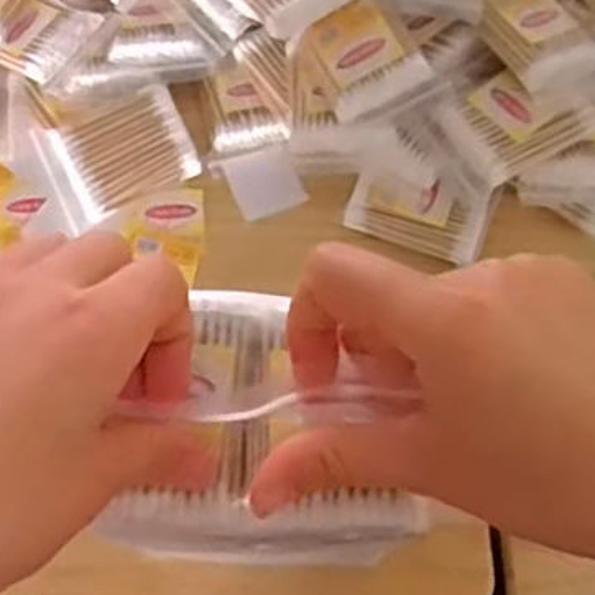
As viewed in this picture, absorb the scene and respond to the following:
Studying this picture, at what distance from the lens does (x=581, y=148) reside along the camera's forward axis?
555mm

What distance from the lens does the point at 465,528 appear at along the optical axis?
49.0 centimetres

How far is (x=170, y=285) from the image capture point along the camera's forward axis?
279 millimetres

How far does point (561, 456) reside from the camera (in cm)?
25.7

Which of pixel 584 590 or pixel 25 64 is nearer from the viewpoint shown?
pixel 584 590

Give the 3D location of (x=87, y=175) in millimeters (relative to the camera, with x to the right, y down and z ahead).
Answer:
(-121, -70, 545)

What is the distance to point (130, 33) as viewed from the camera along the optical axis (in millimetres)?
566

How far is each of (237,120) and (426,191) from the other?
0.119m

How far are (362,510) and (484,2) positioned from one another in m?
0.342

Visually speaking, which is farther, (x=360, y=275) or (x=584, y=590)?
(x=584, y=590)

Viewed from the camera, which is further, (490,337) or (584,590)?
(584,590)

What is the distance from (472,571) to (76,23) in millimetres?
374

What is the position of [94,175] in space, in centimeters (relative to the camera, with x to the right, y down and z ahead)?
(-11.7, -7.1, 54.6)

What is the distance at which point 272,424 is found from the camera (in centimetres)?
31.2

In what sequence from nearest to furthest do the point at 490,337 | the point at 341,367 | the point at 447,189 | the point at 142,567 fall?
the point at 490,337 → the point at 341,367 → the point at 142,567 → the point at 447,189

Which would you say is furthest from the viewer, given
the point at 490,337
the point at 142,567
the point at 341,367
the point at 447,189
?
the point at 447,189

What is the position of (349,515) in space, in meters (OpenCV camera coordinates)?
(0.015, 0.065, 0.299)

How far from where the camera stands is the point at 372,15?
1.742 ft

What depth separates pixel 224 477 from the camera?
0.307 m

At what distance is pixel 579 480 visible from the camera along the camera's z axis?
258 millimetres

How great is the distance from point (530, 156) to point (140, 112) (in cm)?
22.1

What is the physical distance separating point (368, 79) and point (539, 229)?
0.141 meters

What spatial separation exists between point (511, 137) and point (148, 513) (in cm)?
32.6
